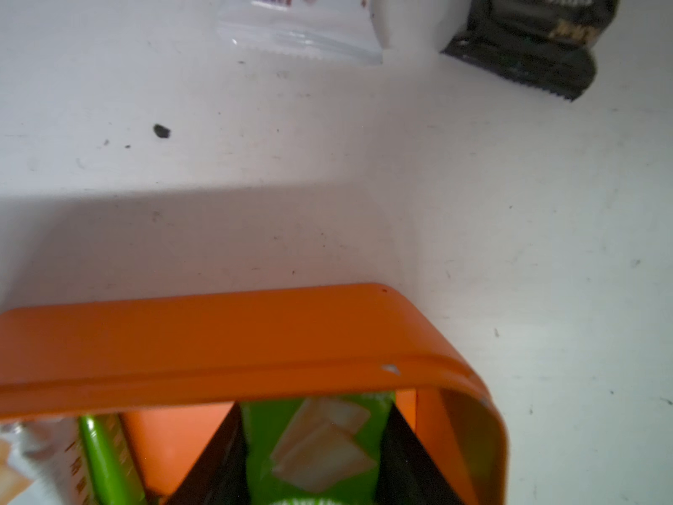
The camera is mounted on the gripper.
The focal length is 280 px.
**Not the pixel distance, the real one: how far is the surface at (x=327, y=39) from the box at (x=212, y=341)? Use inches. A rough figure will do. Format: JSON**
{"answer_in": 4}

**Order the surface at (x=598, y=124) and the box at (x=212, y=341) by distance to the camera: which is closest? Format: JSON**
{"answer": "box at (x=212, y=341)"}

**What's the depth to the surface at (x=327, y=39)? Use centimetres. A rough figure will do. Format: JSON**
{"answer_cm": 10}

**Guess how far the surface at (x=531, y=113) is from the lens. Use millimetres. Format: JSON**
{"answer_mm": 118}

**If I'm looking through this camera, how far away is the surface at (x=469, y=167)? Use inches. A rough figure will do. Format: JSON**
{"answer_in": 5}

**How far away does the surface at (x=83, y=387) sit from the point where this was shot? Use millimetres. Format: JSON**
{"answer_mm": 59}

